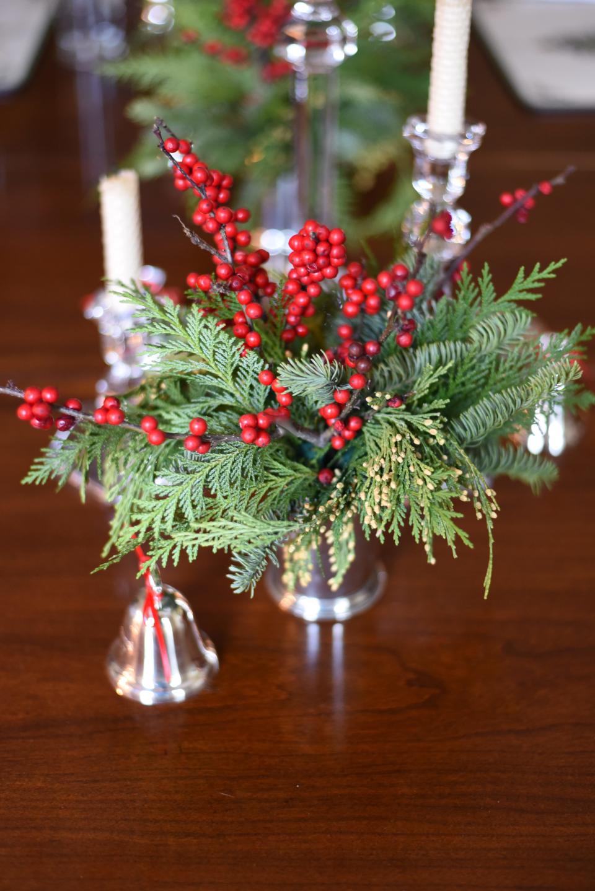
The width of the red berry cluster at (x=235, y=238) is 38mm.
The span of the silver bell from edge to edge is 59mm.
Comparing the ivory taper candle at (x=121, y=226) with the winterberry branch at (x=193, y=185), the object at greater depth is the ivory taper candle.
